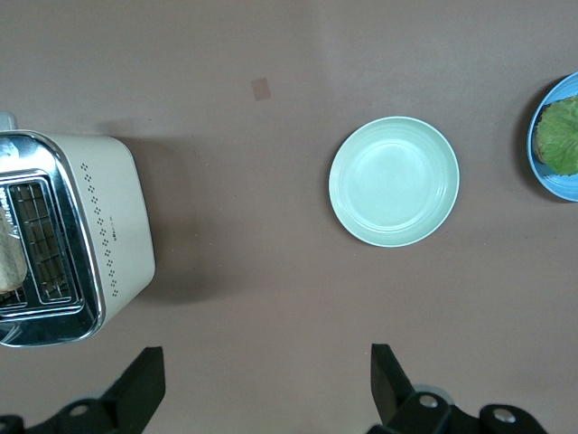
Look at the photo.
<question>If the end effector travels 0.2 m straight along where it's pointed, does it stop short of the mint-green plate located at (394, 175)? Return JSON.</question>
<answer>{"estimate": true}</answer>
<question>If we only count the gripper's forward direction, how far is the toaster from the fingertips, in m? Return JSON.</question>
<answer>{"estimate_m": 0.230}</answer>
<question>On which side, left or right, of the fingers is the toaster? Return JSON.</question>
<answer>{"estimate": "left"}</answer>
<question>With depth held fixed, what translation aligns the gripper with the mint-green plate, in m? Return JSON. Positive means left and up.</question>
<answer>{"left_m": -0.169, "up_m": 0.098}</answer>
